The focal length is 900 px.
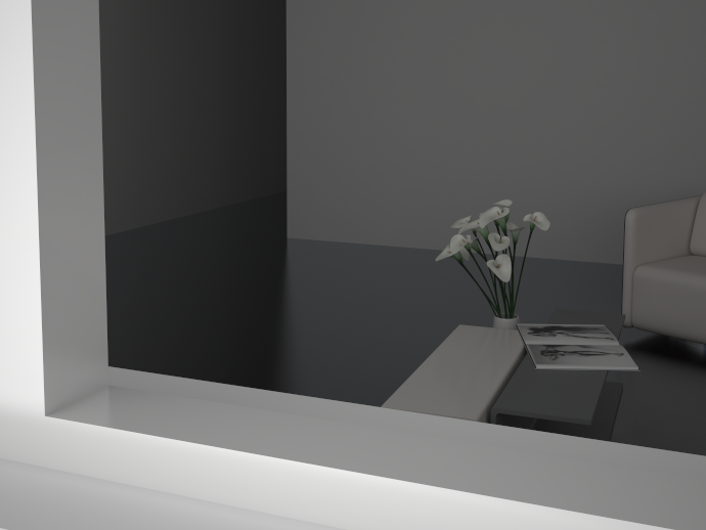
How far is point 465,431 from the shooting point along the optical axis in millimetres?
1146

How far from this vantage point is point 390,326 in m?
4.79

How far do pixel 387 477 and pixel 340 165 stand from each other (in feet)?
20.5

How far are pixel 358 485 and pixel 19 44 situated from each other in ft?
1.91

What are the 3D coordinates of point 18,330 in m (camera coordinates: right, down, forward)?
(-0.37, 0.07, 1.03)

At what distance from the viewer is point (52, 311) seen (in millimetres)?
1030

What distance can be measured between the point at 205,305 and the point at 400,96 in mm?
2445

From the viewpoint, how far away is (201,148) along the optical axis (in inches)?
339

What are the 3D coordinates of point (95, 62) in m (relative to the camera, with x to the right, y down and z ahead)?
(-0.30, -0.24, 1.05)

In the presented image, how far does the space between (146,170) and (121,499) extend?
714 cm

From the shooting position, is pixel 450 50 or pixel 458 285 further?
pixel 450 50

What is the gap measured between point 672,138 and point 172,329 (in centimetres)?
358

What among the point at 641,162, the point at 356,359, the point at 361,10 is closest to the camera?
the point at 356,359

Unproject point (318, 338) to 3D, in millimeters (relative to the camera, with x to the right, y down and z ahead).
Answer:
(-171, 362, 4596)

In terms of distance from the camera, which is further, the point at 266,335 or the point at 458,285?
the point at 458,285

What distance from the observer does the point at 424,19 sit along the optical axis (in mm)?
6559

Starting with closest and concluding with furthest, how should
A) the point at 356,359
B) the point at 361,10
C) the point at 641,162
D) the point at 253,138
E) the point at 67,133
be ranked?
1. the point at 67,133
2. the point at 356,359
3. the point at 641,162
4. the point at 361,10
5. the point at 253,138

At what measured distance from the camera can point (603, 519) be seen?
2.64 ft

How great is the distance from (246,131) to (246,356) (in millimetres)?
5398

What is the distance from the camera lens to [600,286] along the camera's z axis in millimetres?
5676

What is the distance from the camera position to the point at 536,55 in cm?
628

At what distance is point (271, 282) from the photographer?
5.79 metres

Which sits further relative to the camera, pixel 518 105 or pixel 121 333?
pixel 518 105
